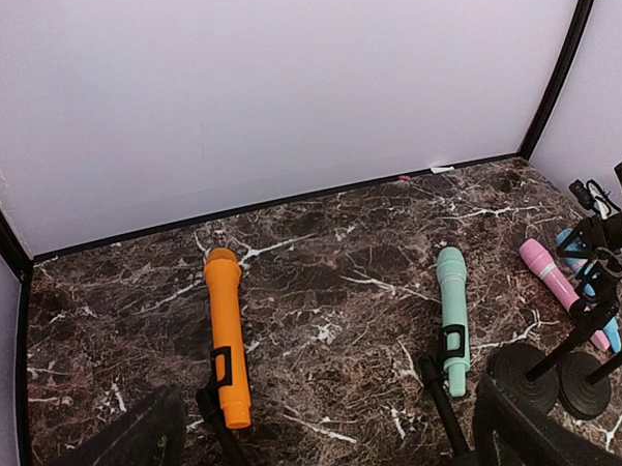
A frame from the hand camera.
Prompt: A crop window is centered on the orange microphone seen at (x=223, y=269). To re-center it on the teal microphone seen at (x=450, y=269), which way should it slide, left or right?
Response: Right

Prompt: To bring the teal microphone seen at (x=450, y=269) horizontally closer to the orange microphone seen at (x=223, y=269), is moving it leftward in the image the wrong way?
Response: No

